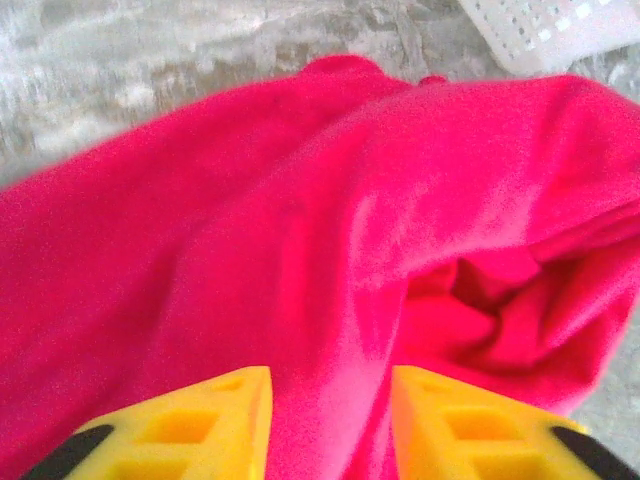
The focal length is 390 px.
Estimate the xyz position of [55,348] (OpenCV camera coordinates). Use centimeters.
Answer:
(-9.9, 4.0, 14.3)

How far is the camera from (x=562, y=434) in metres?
0.060

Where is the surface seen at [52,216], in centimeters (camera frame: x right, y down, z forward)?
(-10.8, -1.0, 15.3)

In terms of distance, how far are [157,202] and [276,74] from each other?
0.102 m

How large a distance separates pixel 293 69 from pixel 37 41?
4.77 inches

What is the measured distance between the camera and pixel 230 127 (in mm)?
183

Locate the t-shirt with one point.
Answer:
[300,230]

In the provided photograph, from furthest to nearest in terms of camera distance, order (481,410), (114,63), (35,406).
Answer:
(114,63)
(35,406)
(481,410)

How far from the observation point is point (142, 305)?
6.10 inches

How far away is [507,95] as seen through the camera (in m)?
0.147

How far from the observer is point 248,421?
0.072m

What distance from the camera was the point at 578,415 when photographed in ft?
0.914

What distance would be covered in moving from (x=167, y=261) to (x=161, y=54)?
10.7cm

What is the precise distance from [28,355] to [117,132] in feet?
0.326

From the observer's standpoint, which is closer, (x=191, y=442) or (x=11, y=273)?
(x=191, y=442)

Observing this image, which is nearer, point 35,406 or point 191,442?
point 191,442

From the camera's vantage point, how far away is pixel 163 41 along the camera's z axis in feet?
0.637

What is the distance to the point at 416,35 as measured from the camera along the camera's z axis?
0.271 metres
